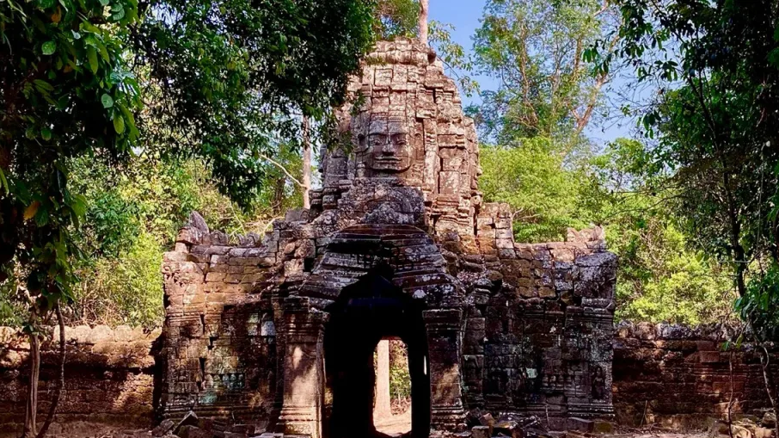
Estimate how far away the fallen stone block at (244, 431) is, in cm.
1216.4
